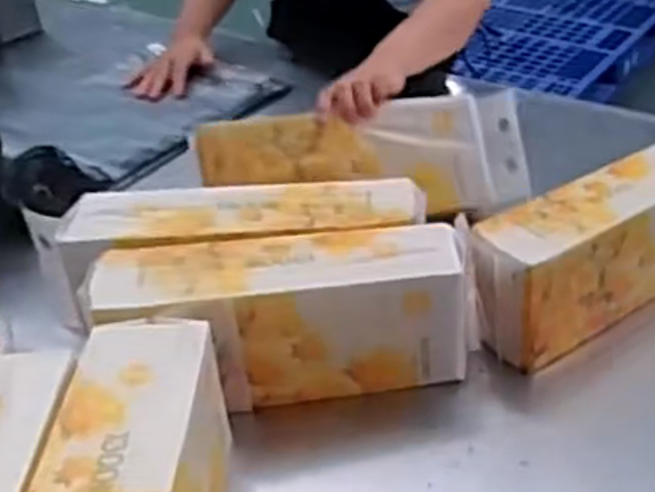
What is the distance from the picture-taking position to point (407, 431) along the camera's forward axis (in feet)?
3.04

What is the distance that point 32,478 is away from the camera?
27.33 inches

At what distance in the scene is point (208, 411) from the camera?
0.79 metres

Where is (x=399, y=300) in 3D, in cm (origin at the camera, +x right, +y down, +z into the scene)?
(6.7, 4.8, 84.7)

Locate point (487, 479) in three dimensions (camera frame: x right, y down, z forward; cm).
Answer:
(13.7, 20.0, 80.2)

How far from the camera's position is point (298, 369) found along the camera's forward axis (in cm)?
88.3

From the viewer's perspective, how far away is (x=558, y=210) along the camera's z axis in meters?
0.91

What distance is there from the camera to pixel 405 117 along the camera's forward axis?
1.07 meters

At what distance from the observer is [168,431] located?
0.71 meters

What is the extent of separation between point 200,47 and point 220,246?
0.68 m

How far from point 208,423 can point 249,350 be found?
10.0 cm

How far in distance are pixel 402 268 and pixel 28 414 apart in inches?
11.79

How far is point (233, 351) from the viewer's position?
867 mm

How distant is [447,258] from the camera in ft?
2.79

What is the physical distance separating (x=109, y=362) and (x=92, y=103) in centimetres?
78.9

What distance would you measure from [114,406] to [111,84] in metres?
0.88

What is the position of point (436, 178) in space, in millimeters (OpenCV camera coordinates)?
(124, -74, 1059)
